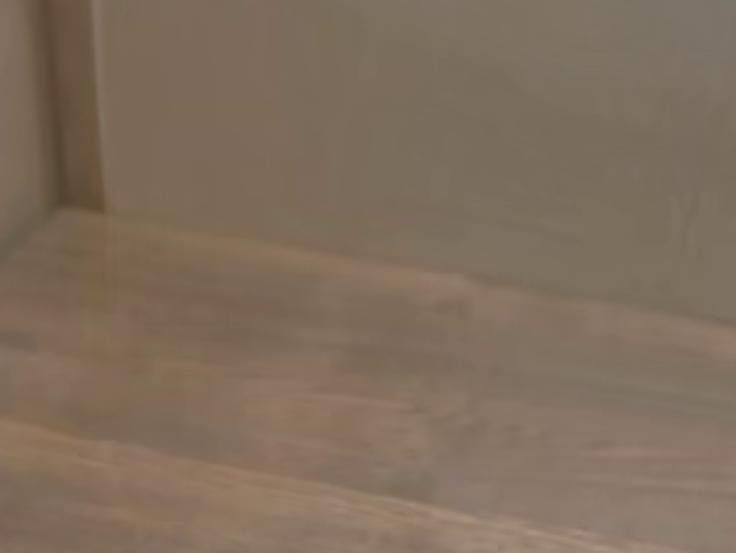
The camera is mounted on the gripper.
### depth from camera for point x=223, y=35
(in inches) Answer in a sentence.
The depth is 36.3 inches.

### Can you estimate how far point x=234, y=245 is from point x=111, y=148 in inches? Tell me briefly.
Roughly 7.1 inches in a straight line.

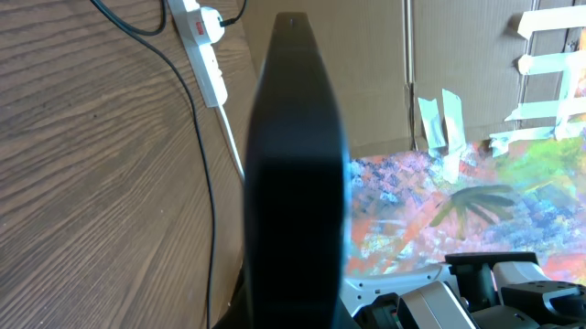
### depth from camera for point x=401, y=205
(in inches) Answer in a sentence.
The depth is 42.2 inches.

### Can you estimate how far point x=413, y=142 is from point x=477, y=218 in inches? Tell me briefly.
Roughly 17.1 inches in a straight line.

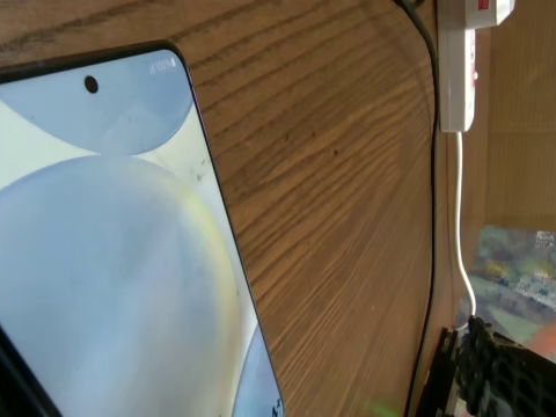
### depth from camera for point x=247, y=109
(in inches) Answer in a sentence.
The depth is 5.5 inches.

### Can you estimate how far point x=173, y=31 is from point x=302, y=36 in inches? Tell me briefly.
Roughly 2.9 inches in a straight line.

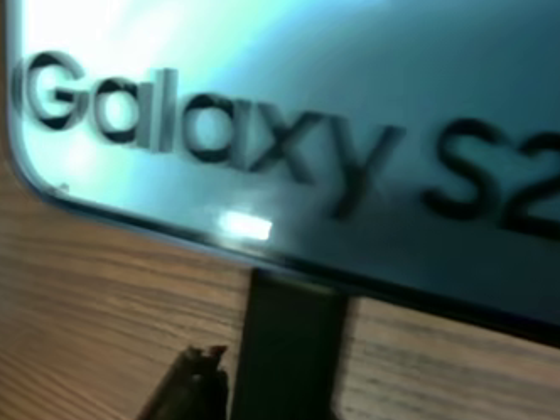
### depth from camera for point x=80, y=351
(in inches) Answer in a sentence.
The depth is 11.4 inches.

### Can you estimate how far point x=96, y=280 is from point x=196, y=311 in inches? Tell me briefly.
Roughly 2.3 inches in a straight line.

